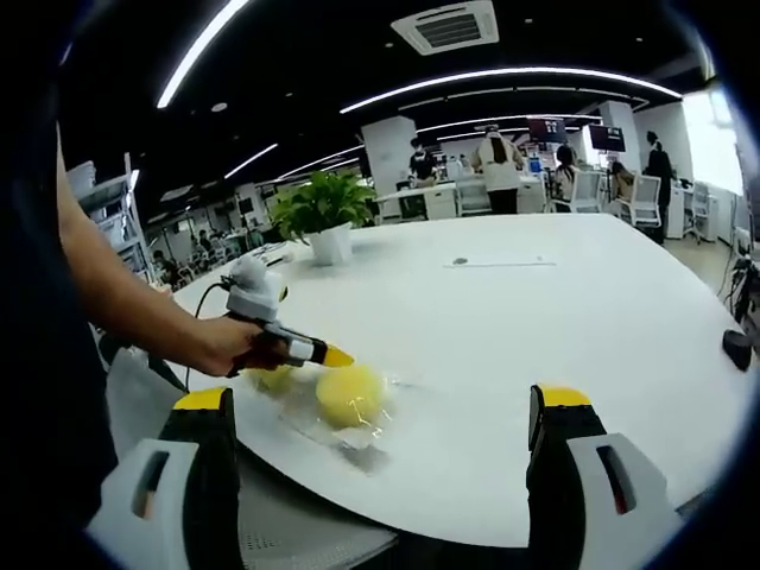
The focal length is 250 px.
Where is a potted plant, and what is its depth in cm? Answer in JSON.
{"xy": [321, 210], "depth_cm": 73.6}
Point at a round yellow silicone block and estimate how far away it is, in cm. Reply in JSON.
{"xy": [349, 392], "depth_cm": 26.2}
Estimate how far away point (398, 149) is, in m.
4.87
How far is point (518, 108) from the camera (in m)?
4.16
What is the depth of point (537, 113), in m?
3.96
